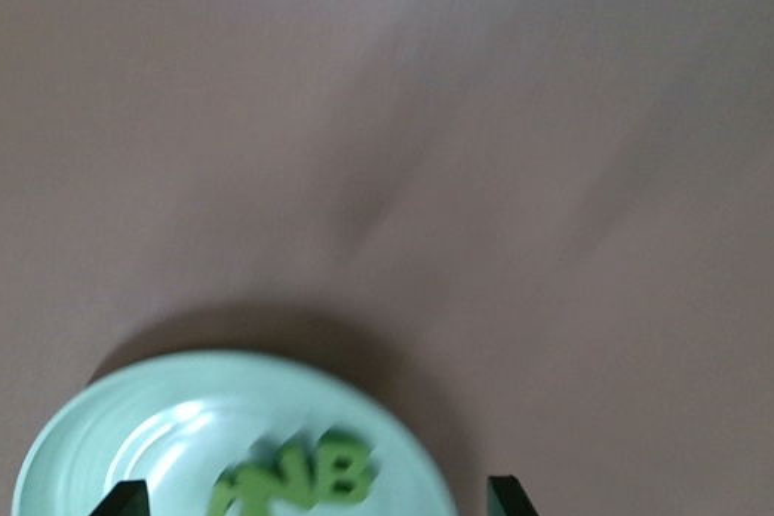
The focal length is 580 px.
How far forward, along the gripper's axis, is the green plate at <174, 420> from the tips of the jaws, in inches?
That'd be 3.6 in.
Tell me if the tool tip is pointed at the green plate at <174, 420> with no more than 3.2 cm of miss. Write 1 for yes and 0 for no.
0
